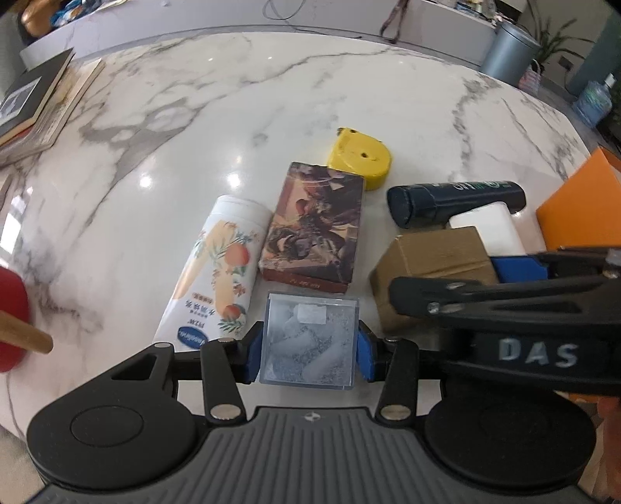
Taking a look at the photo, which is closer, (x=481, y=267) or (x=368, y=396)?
(x=481, y=267)

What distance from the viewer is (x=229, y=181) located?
0.713ft

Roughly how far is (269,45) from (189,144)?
220 millimetres

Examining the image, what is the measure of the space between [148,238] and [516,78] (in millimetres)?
1806

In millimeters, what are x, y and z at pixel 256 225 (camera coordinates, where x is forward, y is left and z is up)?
(174, 34, 21)

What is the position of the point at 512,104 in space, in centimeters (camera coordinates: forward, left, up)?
(34.1, -33.0, 25.3)

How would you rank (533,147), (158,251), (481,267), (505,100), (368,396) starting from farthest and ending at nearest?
(505,100) > (533,147) > (158,251) > (368,396) > (481,267)

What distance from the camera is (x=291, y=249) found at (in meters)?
0.173

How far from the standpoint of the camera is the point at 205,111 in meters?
0.252

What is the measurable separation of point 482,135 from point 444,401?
13.33 inches

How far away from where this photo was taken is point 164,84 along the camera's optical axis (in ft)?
0.894

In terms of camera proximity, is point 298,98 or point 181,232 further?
point 298,98

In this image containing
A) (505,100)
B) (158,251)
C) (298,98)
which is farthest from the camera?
(505,100)

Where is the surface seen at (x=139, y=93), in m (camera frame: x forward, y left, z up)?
(0.264, 0.209, 0.201)

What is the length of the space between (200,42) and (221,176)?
11.71 inches

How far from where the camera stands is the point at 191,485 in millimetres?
35

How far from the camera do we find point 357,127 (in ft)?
0.843

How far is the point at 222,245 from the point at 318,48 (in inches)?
13.13

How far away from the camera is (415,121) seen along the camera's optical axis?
27.4 cm

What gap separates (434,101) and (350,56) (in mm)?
131

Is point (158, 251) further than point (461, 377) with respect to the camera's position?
Yes

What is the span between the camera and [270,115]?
25.4cm

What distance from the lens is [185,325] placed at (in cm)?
15.9
